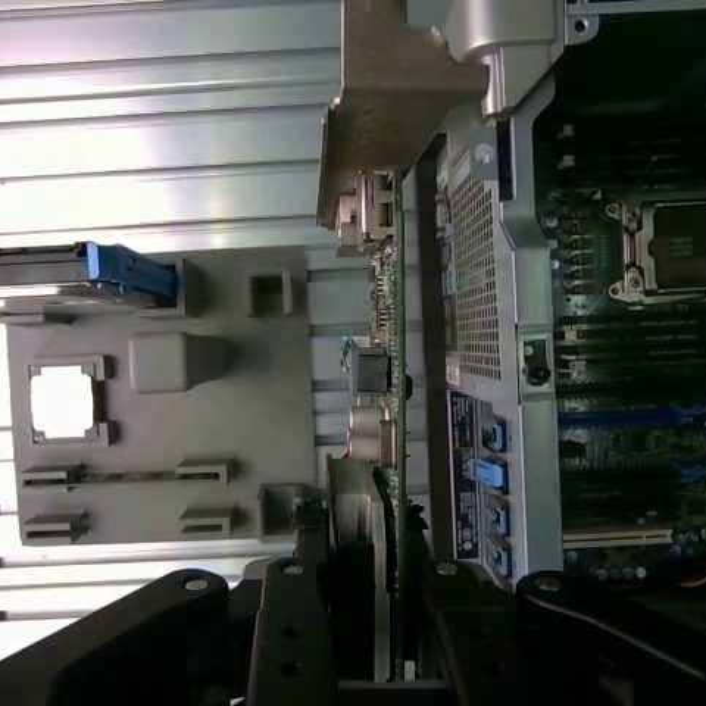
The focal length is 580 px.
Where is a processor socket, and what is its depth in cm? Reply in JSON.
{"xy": [683, 239], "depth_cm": 39.3}
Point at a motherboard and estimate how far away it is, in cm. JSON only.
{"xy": [669, 209], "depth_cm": 39.3}
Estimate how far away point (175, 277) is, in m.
0.378
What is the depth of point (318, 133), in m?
0.414
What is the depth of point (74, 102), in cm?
41.8
